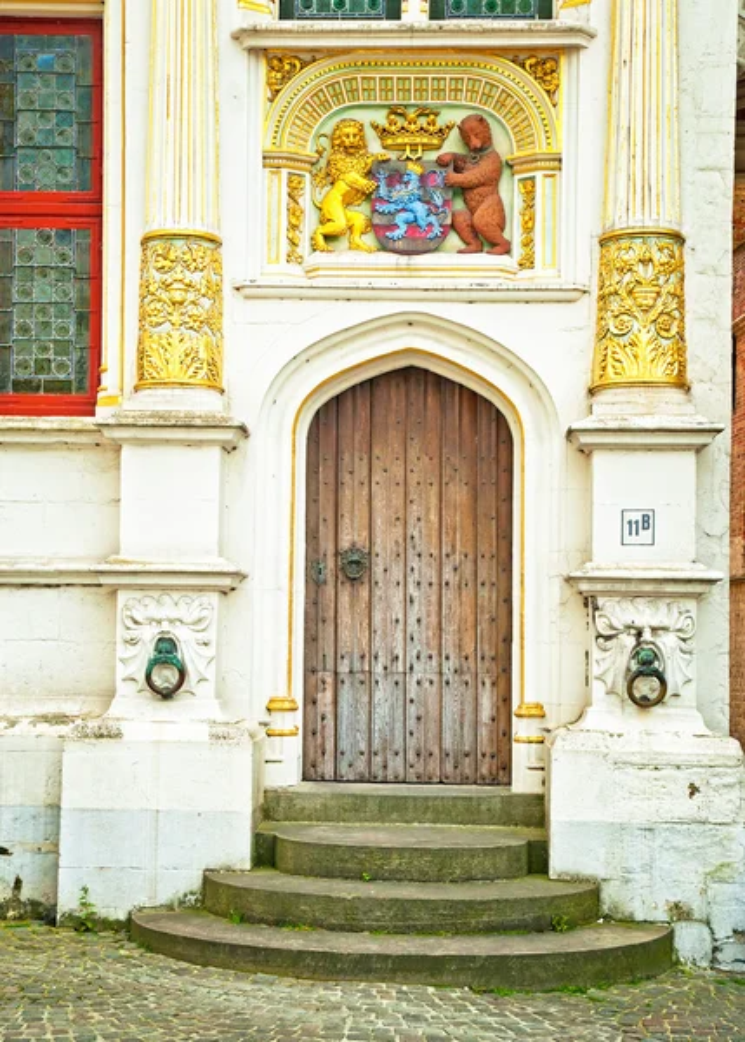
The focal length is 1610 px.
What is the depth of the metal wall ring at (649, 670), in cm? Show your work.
Edges: (647, 641), (647, 709)
Physical span ≈ 39.5 cm
Span in pixels = 709 − 641 = 68 px
Distance = focal length × physical span ÷ span in pixels = 1610 × 39.5 ÷ 68 = 935.2 cm
